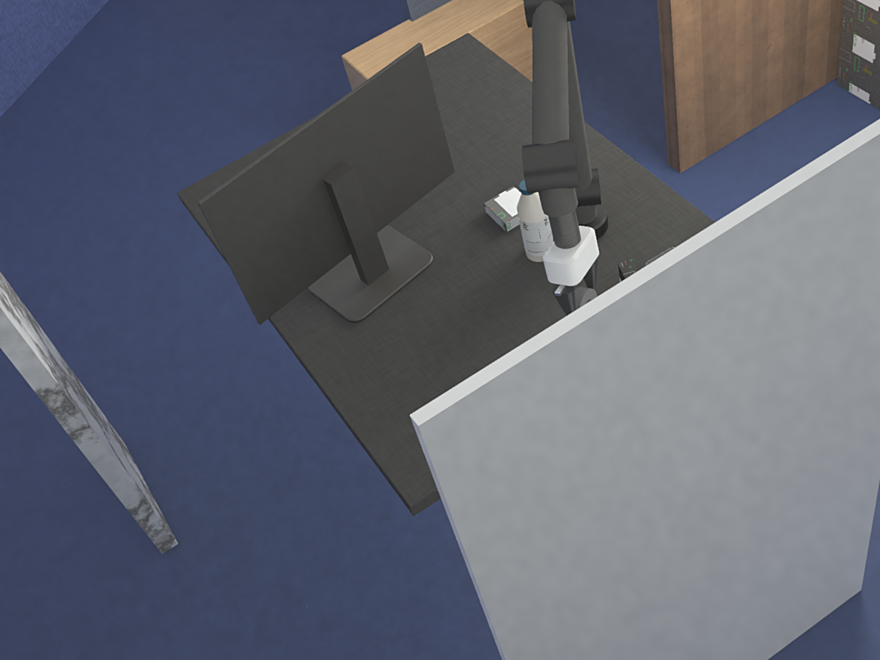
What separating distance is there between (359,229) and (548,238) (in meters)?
0.357

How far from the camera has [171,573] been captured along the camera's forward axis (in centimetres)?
287.2

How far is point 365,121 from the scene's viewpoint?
79.58 inches

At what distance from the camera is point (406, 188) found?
218.2 cm

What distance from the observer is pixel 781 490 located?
1.927 metres

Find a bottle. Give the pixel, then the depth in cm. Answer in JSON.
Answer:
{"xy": [533, 224], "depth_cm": 209.1}

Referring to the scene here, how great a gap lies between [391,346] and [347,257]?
0.854ft

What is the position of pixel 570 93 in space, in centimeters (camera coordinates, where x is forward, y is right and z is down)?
(186.3, 21.7, -39.2)

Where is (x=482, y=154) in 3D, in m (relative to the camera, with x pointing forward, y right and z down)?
(2.402, 0.092, -0.375)

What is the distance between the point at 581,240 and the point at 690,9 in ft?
5.268

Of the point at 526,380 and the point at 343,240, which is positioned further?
the point at 343,240

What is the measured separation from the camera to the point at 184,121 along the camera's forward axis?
4.130 metres

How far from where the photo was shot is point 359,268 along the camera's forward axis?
2.178 meters

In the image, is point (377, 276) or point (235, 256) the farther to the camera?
point (377, 276)

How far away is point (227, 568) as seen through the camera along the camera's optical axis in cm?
284.6

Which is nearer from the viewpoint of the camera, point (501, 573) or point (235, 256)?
point (501, 573)

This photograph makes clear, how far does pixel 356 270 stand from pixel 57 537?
4.408ft

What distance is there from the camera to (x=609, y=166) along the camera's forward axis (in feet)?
7.542
